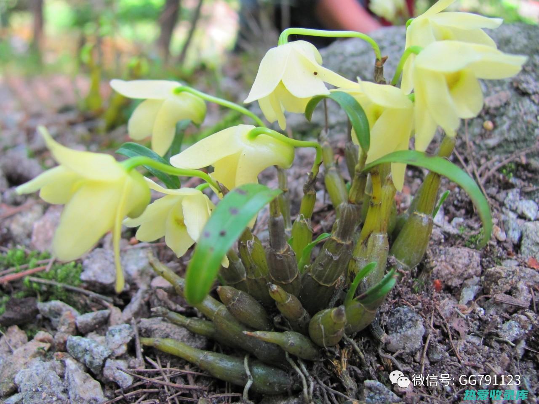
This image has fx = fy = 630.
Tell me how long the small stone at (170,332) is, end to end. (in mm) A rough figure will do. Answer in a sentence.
I make the small stone at (170,332) about 23 millimetres.
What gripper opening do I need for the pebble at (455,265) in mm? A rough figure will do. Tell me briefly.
13 millimetres or so.
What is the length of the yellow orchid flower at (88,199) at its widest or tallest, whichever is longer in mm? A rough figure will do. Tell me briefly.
About 42 millimetres, I think.
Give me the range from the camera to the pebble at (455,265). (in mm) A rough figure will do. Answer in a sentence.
Its depth is about 208 millimetres.
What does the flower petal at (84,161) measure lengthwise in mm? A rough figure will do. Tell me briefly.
Best guess, 22 millimetres.
